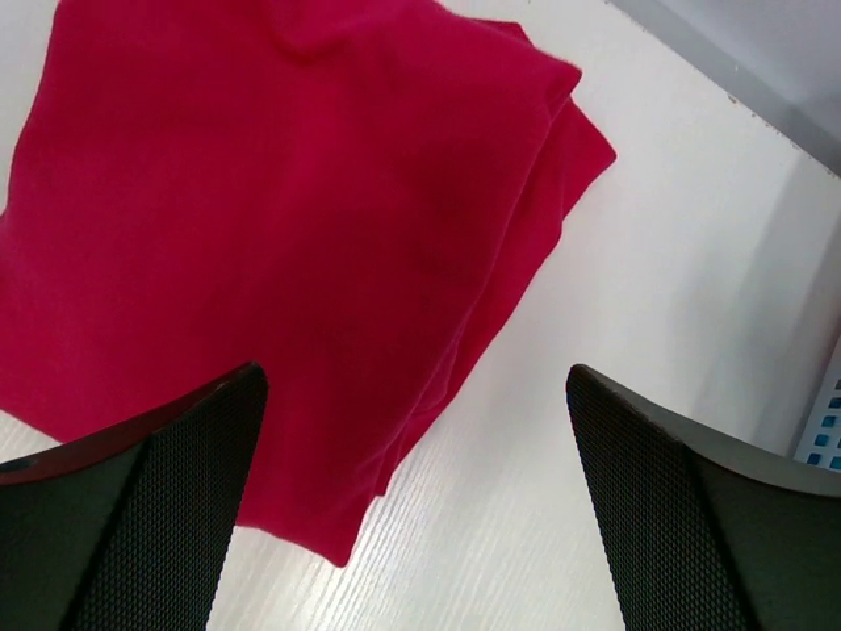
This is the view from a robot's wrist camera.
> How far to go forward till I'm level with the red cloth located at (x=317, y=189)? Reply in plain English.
Roughly 6.7 centimeters ahead of the tips.
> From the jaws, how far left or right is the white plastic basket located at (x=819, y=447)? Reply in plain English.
20.1 centimeters to the right.
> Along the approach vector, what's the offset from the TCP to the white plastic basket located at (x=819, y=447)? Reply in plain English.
Looks like 3.1 centimeters.
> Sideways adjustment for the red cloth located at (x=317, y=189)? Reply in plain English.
About 3.4 centimeters to the left.
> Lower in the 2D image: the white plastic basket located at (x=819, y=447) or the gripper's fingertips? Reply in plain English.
In the 2D image, the white plastic basket located at (x=819, y=447) appears lower than the gripper's fingertips.
